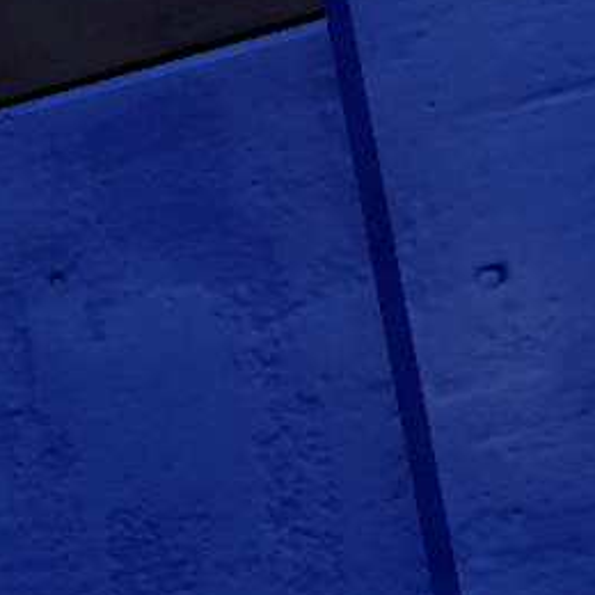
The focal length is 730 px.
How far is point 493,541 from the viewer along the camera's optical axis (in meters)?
1.18

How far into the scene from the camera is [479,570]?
1172mm

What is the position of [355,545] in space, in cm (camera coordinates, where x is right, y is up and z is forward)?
(14, -61, 171)

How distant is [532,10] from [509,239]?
42 centimetres

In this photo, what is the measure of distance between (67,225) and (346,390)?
0.90m

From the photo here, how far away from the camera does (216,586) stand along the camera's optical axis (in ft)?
5.75

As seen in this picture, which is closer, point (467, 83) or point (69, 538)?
point (467, 83)

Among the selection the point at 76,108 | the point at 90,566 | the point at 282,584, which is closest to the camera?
the point at 282,584

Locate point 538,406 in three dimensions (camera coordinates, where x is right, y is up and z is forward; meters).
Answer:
(0.42, -0.19, 1.23)

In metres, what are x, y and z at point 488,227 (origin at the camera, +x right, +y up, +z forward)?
(0.34, 0.11, 1.33)

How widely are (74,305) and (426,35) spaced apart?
114cm

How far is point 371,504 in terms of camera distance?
5.66 ft

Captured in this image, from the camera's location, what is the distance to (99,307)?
6.65 feet

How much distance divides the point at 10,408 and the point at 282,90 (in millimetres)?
1113

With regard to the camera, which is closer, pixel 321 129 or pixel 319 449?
pixel 319 449

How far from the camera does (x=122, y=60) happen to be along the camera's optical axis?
7.23ft

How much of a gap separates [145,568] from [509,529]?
3.36ft

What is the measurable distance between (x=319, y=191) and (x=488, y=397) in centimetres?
89

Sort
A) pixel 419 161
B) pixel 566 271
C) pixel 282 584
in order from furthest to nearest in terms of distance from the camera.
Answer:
pixel 282 584
pixel 419 161
pixel 566 271

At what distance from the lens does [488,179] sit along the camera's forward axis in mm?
1356

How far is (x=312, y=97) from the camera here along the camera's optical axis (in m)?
2.05

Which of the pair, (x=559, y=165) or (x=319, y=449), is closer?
(x=559, y=165)

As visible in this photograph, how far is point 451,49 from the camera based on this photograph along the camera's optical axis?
4.72 feet
